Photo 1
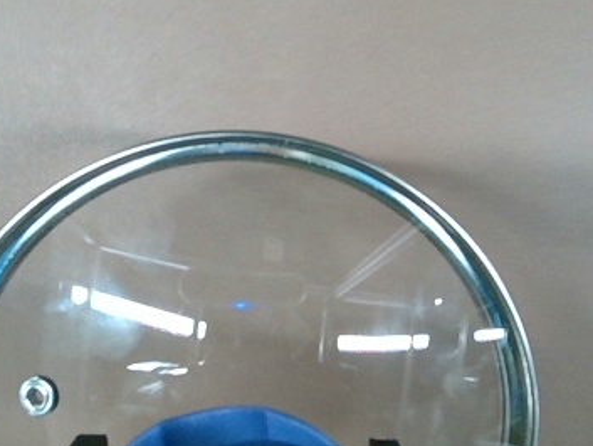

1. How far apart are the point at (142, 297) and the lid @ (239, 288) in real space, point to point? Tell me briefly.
roughly 3.9 cm
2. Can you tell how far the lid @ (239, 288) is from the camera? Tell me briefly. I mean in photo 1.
Close to 25.6 cm.
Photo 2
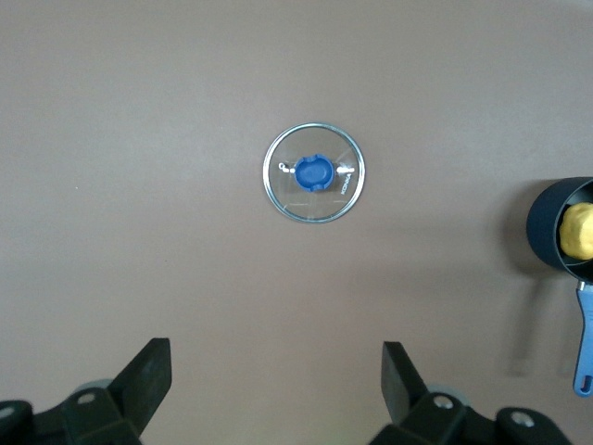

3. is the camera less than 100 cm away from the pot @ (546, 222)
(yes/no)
Yes.
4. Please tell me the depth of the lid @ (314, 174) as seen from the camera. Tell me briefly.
I'd say 56.8 cm.
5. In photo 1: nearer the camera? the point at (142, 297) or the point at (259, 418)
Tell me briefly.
The point at (259, 418) is closer.
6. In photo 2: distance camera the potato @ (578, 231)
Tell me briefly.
The potato @ (578, 231) sits about 53.5 cm away.
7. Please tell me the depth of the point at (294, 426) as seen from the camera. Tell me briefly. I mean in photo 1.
Maybe 13.8 cm.
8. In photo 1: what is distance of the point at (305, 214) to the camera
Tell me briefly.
I'd say 25.4 cm.
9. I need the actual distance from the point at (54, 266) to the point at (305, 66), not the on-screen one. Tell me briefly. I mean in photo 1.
Roughly 12.9 cm in a straight line.
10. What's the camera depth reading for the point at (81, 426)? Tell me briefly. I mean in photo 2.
The depth is 9.4 cm.
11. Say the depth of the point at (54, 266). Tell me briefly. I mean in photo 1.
Maybe 25.9 cm.
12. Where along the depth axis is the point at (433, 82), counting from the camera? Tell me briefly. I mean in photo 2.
The depth is 59.1 cm.
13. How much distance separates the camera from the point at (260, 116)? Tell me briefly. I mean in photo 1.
Roughly 26.4 cm from the viewpoint.
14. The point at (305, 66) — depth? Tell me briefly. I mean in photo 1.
It's about 26.2 cm away.
